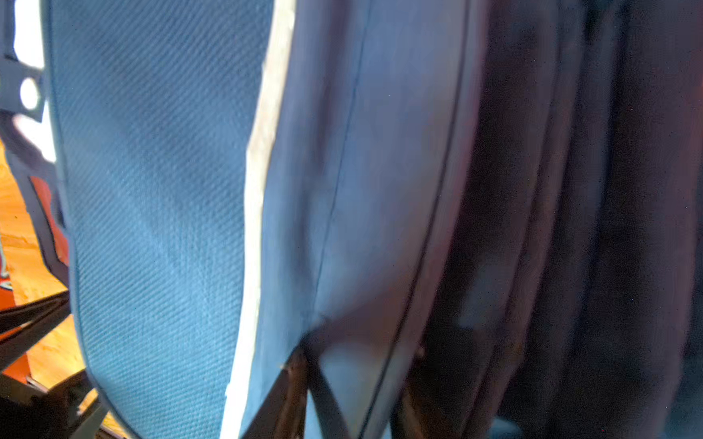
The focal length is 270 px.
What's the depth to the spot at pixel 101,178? about 10.7cm
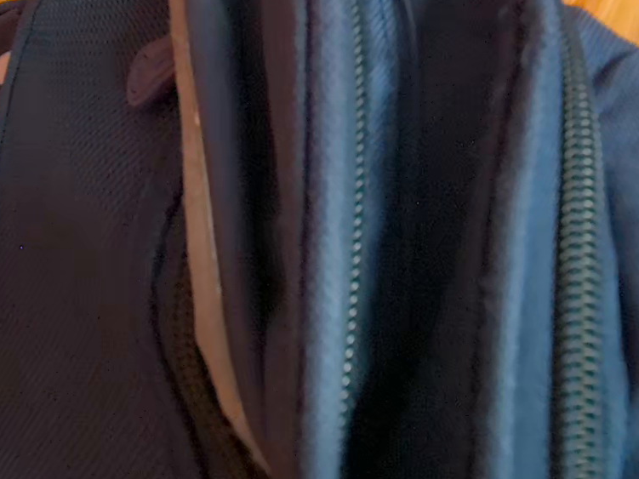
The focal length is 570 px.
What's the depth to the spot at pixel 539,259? about 7.8cm
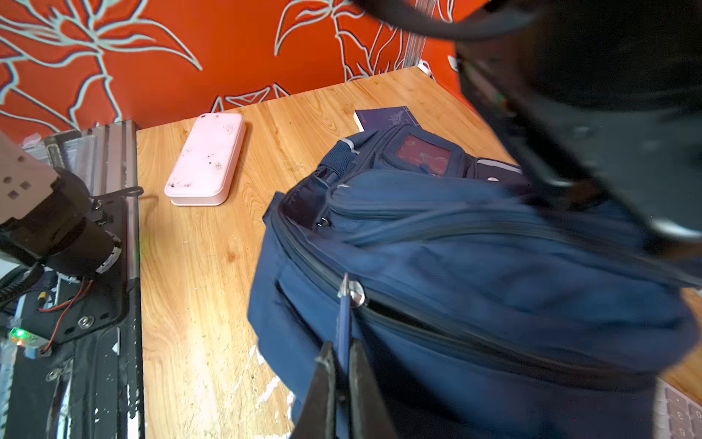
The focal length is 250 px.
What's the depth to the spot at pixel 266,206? about 41.0cm
